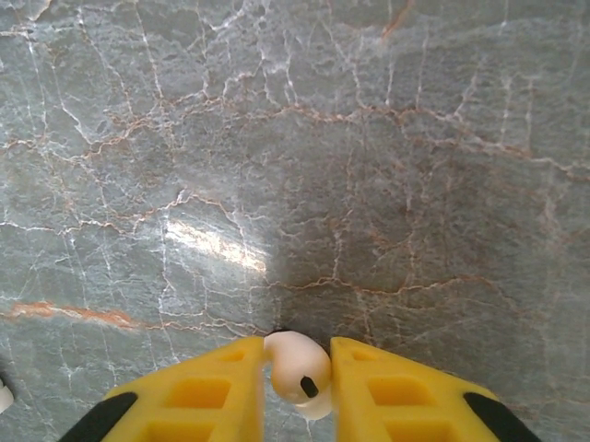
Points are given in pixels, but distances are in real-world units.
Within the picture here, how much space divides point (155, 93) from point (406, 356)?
0.09 meters

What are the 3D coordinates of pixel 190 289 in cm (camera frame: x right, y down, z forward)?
(-3.1, 2.0, 10.2)

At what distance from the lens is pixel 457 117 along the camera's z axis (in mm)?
71

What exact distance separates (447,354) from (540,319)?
0.02 m

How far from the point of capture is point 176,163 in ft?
0.30

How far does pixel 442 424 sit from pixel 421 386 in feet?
0.04

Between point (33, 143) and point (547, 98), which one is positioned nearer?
point (547, 98)

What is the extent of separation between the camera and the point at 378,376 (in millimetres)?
70

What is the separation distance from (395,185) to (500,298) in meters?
0.03

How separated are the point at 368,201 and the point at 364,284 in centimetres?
2.1

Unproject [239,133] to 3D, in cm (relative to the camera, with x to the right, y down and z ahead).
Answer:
(-1.4, -2.0, 8.5)

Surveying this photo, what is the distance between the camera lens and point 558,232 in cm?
7.1

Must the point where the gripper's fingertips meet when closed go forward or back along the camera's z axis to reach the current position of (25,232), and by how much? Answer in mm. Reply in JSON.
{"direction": "forward", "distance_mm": 22}

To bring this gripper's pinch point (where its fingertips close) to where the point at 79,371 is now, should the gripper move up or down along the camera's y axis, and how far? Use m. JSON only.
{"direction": "down", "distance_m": 0.019}

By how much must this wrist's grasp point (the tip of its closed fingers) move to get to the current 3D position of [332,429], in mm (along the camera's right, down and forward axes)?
(9, 25, 8)

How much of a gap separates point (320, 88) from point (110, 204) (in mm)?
68

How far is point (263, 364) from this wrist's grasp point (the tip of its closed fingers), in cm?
1.6

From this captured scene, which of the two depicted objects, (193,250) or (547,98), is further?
(193,250)

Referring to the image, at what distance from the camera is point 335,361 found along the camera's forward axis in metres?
0.08

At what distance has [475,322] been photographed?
0.08m

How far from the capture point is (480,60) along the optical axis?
6.7 centimetres

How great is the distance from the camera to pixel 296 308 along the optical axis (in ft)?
0.31

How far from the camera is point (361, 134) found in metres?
0.08

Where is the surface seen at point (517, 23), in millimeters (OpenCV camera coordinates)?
(39, -35, 64)
